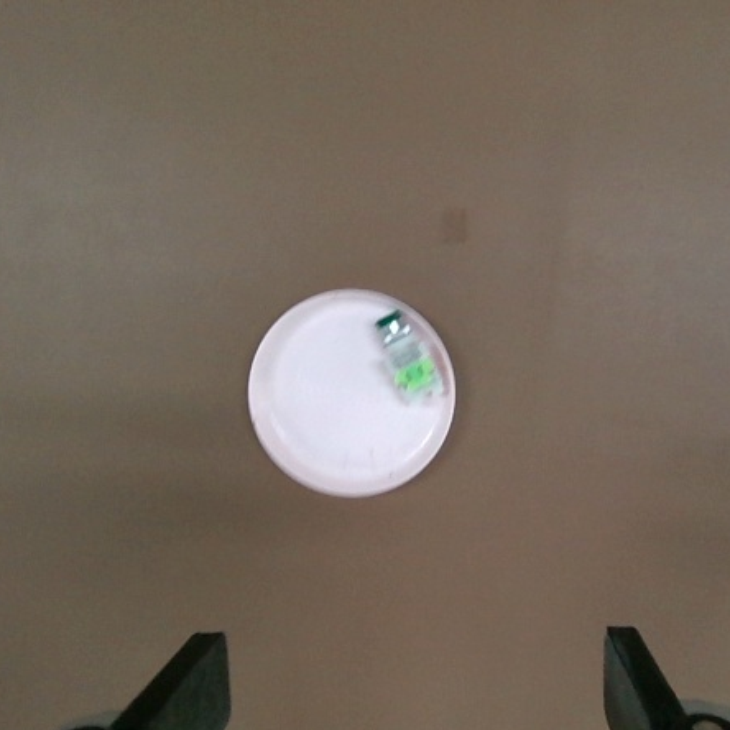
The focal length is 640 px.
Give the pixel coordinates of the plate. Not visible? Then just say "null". (316, 418)
